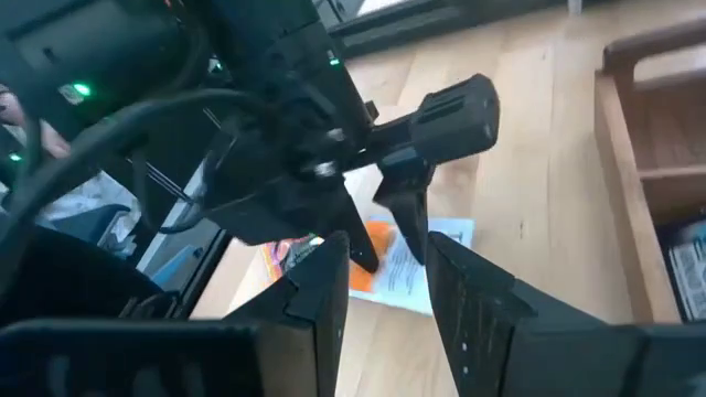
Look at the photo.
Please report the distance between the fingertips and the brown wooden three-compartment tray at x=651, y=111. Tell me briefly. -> About 20.7 centimetres.
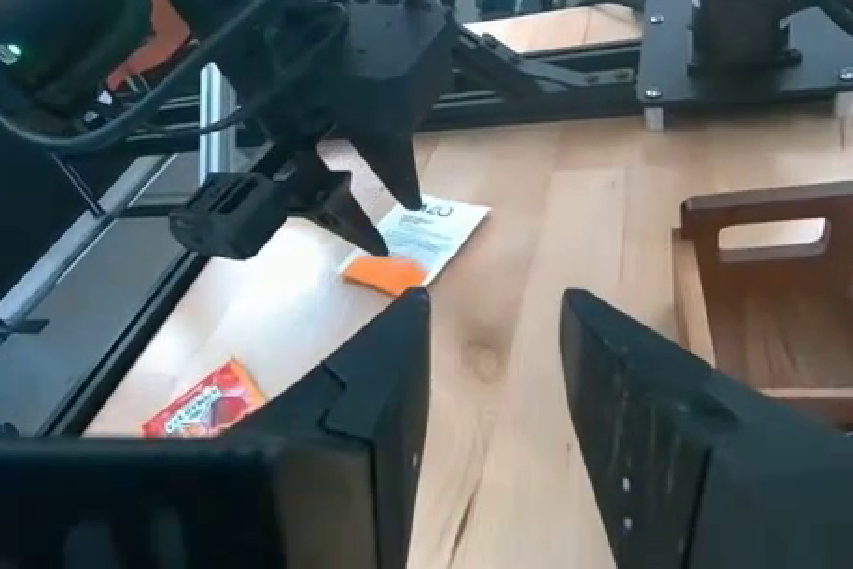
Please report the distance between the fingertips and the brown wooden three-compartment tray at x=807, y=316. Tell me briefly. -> About 20.4 centimetres.
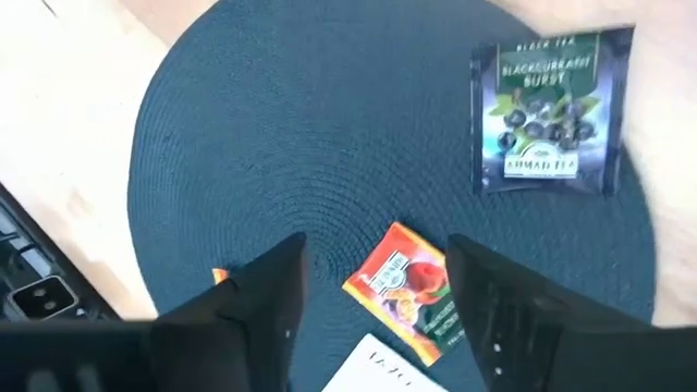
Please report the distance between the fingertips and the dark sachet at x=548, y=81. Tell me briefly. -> About 12.4 centimetres.
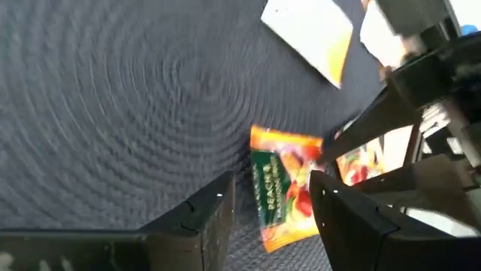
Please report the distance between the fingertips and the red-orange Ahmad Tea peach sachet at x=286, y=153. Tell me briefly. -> About 5.2 centimetres.
